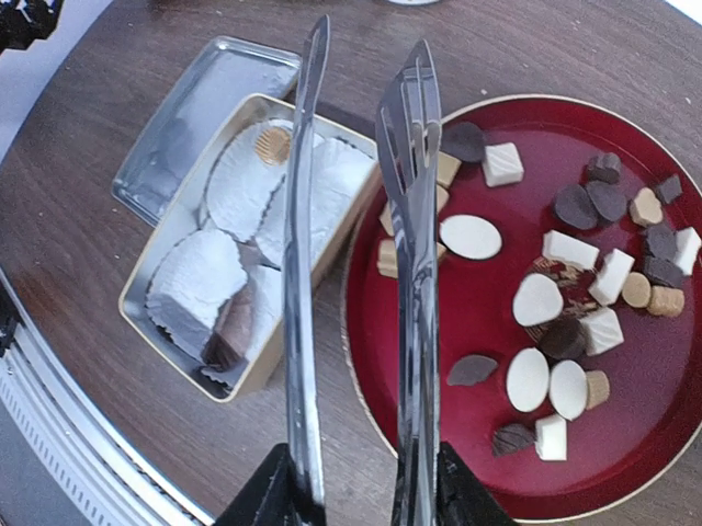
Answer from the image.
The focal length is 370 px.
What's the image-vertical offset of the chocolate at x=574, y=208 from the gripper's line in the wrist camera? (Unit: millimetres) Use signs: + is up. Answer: +30
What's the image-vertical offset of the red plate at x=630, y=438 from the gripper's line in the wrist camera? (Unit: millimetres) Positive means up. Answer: -114
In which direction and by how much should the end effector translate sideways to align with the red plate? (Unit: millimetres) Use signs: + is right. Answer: +200
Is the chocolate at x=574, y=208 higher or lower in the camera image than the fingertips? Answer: higher
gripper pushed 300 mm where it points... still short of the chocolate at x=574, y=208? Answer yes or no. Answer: no
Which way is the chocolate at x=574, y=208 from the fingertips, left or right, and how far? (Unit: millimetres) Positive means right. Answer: +146
